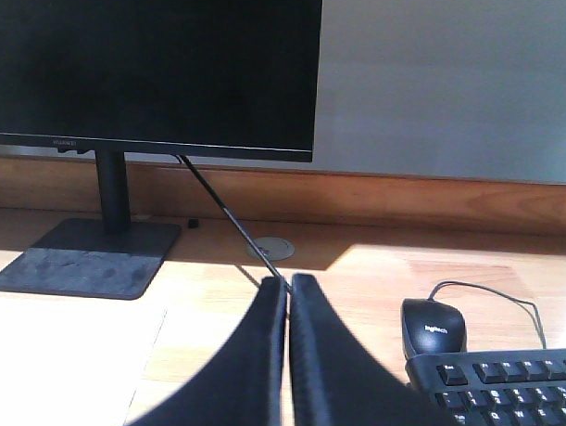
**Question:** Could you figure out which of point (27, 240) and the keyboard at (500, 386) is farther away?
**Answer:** point (27, 240)

